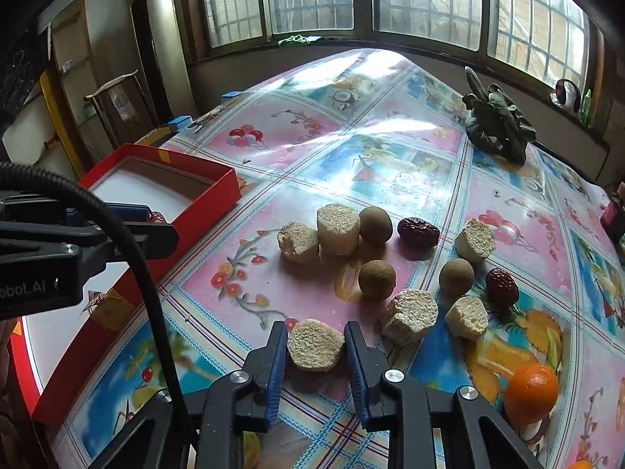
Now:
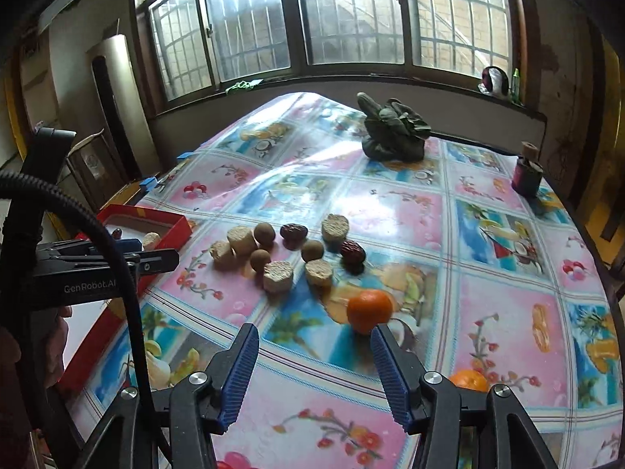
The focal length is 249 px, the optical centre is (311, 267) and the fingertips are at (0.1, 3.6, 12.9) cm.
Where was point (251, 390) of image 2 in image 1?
out of view
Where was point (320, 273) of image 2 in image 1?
[475, 322]
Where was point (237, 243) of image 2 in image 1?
[335, 236]
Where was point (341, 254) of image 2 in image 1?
[486, 286]
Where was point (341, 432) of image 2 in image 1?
out of view
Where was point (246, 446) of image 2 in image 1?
out of view
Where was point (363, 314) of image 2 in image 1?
[535, 403]
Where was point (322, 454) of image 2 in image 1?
out of view
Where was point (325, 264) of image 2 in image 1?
[477, 305]
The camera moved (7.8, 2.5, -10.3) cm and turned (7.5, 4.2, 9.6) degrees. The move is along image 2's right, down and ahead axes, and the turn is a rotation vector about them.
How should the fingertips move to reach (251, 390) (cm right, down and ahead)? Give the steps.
Match in image 1: out of view, so can't triangulate
Depth by eye ≈ 16.2 cm
Right of the camera ≈ -4.4 cm
Down from the camera ≈ 9.0 cm
From the fingertips = (right, down, depth) − fingertips = (-4.4, 9.0, 16.2) − (0.1, 3.6, 12.9) = (-4.5, 5.4, 3.3) cm
Is that point where the fingertips would close? no
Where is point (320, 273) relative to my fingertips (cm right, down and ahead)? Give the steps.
Match in image 1: (475, 322)
Lens distortion: too large to triangulate
Depth by eye ≈ 21.6 cm
Right of the camera = (x − centre x) × depth / focal length = (320 − 311) × 21.6 / 249 = 0.8 cm
Down from the camera = (y − centre y) × depth / focal length = (273 − 267) × 21.6 / 249 = 0.5 cm
From the fingertips = (right, down, depth) − fingertips = (0.8, 0.5, 21.6) − (0.1, 3.6, 12.9) = (0.7, -3.1, 8.7) cm
Is that point where the fingertips would close? no
